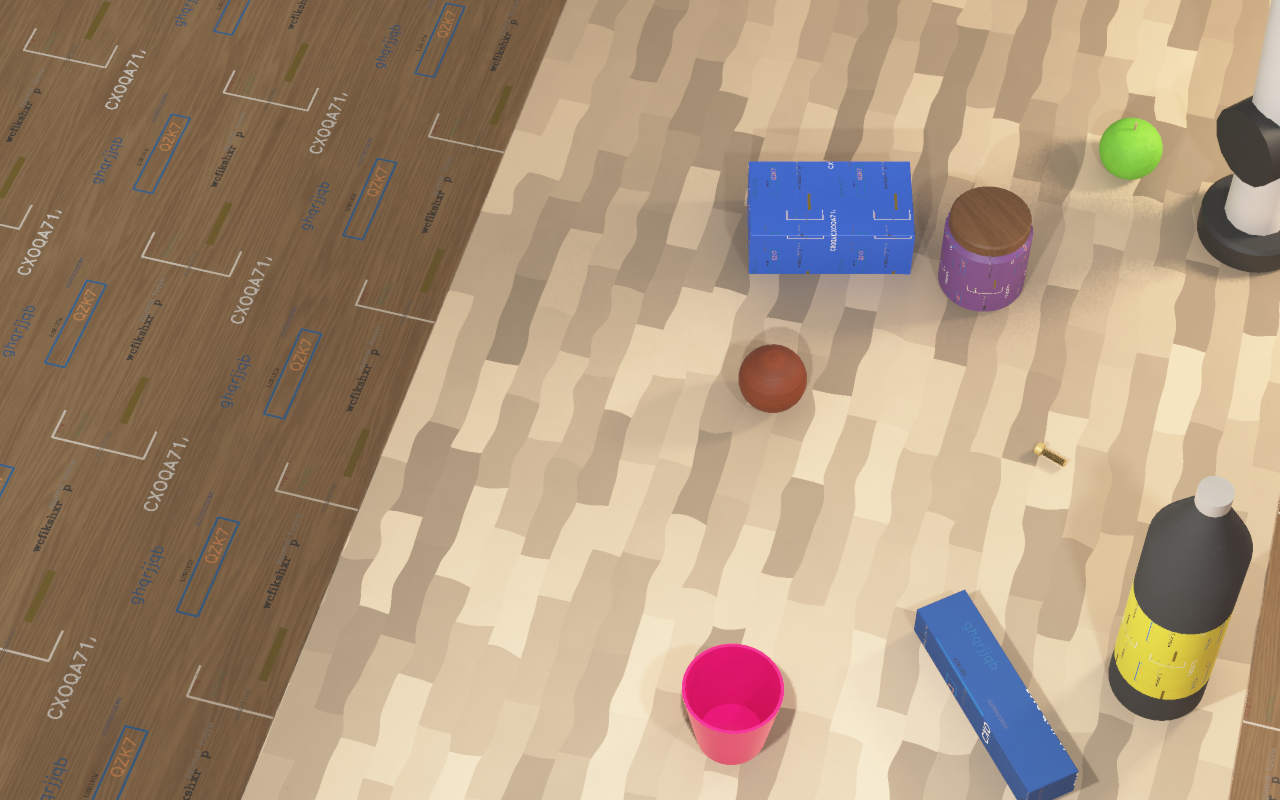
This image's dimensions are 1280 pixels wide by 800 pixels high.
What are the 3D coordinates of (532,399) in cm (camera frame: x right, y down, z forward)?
(-10.5, 0.0, 255.4)

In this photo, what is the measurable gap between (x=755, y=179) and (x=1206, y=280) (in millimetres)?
467

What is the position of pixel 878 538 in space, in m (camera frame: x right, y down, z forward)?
(0.225, 0.131, 2.459)

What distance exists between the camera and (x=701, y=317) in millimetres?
2610

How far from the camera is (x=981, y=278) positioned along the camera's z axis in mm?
2561

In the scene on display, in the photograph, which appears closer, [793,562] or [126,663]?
[793,562]

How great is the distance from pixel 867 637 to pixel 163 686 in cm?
107.7

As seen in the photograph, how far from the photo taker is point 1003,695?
91.25 inches

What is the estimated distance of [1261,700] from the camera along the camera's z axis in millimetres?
3107

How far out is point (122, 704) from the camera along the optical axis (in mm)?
3115

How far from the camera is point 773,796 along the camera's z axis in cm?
230.5

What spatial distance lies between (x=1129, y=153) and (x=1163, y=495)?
387mm

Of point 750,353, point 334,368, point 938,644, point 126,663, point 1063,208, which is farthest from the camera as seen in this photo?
point 334,368

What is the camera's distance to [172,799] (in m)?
3.04

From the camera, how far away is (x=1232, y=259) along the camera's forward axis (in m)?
2.63

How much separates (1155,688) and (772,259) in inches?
23.69

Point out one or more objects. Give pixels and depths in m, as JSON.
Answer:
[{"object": "box", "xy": [995, 699], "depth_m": 2.316}]

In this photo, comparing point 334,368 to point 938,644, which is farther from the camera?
point 334,368
